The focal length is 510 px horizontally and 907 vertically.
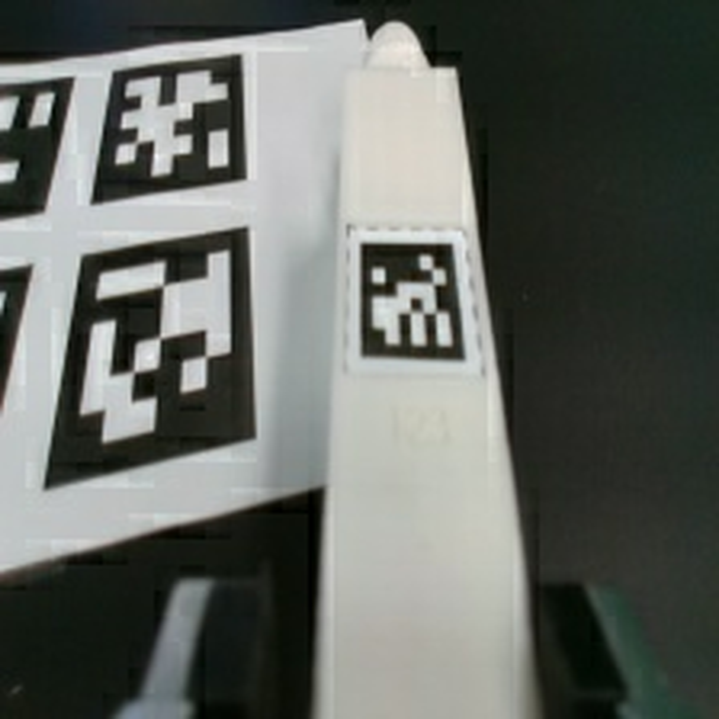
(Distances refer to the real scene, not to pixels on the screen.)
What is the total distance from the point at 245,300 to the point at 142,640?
0.194 ft

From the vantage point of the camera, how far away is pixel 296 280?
0.485ft

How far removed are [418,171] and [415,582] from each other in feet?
0.20

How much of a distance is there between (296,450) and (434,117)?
59 millimetres

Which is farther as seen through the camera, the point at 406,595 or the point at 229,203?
the point at 229,203

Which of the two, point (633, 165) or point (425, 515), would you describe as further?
point (633, 165)

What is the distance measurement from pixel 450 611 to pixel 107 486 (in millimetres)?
85

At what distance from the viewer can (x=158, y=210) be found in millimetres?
160

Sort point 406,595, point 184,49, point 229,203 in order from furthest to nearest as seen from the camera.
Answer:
point 184,49, point 229,203, point 406,595

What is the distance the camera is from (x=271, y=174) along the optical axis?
16.8cm

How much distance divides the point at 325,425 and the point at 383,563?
1.99 inches

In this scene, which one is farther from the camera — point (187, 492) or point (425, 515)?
point (187, 492)

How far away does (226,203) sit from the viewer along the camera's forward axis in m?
0.16

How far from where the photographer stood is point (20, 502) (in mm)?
116

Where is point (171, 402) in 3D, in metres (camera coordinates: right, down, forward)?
(-0.049, 0.007, 0.129)

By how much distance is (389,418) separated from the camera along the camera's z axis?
9.0cm

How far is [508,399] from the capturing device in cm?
13.1

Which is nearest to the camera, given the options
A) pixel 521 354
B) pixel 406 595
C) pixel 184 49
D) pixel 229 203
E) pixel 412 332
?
pixel 406 595

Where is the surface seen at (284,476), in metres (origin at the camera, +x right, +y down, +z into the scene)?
(-0.019, 0.016, 0.120)

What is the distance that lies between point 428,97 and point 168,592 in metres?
0.09

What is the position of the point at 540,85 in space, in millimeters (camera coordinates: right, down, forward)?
(68, -58, 196)

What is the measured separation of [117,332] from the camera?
138mm

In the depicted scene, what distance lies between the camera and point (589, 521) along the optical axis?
11.7 centimetres
